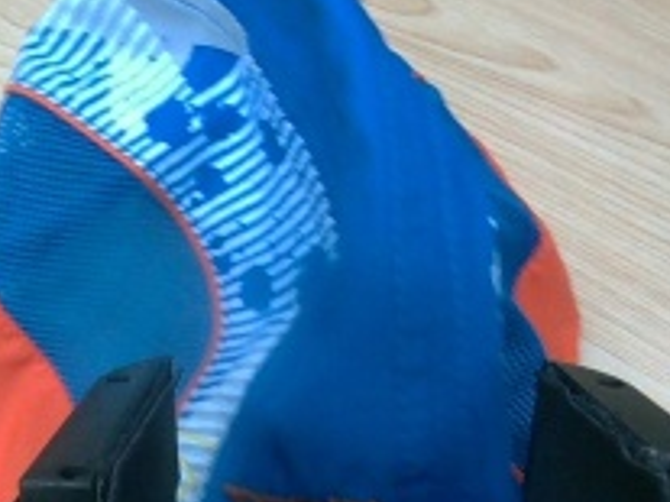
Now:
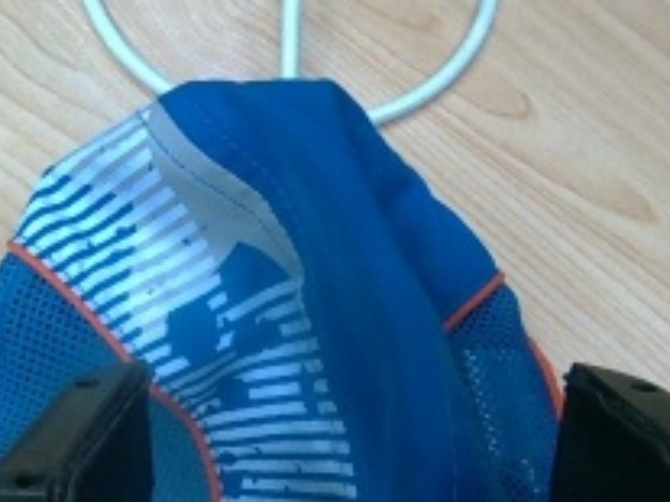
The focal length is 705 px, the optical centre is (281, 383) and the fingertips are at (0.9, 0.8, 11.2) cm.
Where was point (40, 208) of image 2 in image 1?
[29, 56]
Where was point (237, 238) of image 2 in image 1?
[193, 41]
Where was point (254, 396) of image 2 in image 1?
[229, 180]
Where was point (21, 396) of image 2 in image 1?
[35, 210]
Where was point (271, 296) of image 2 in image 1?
[228, 83]
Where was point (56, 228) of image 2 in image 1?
[44, 67]
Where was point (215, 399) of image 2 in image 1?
[196, 192]
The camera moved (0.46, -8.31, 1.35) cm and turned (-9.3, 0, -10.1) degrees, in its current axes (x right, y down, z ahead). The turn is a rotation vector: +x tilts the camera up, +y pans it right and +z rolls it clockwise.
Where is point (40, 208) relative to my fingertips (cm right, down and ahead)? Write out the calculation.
Match in image 1: (29, 56)
Lens distortion: small
Corrected for the turn = (29, 56) rotated by (9.3, 0, 10.1) degrees = (82, -141)
Disparity in y = -141 - 208 = -349 px
Pixels from centre = -141 - 383 = -524 px
Depth = (focal length × move down - pixels from centre × move ahead) / disparity = (705 × (-8.31) - (-524) × 1.35) / (-349) = (-5858.55 - (-707.4)) / (-349) = -5151.15 / (-349) = 14.8 cm
Right of the camera = (x - centre x) × depth / focal length = (40 - 281) × 14.8 / 705 = -5.1 cm
Down from the camera = (y - centre y) × depth / focal length = (208 - 383) × 14.8 / 705 = -3.7 cm
From the fingertips = (right, down, depth) - fingertips = (-5.1, -3.7, 14.8) - (0.9, 0.8, 11.2) = (-6.0, -4.5, 3.6) cm
Would the fingertips close on that exact spot? no
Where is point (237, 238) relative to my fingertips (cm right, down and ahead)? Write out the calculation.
Match in image 1: (193, 41)
Lens distortion: small
Corrected for the turn = (193, 41) rotated by (9.3, 0, 10.1) degrees = (262, -125)
Disparity in y = -125 - 238 = -363 px
Pixels from centre = -125 - 383 = -508 px
Depth = (focal length × move down - pixels from centre × move ahead) / disparity = (705 × (-8.31) - (-508) × 1.35) / (-363) = (-5858.55 - (-685.8)) / (-363) = -5172.75 / (-363) = 14.2 cm
Right of the camera = (x - centre x) × depth / focal length = (237 - 281) × 14.2 / 705 = -0.9 cm
Down from the camera = (y - centre y) × depth / focal length = (238 - 383) × 14.2 / 705 = -2.9 cm
From the fingertips = (right, down, depth) - fingertips = (-0.9, -2.9, 14.2) - (0.9, 0.8, 11.2) = (-1.8, -3.7, 3.0) cm
Would the fingertips close on that exact spot? no
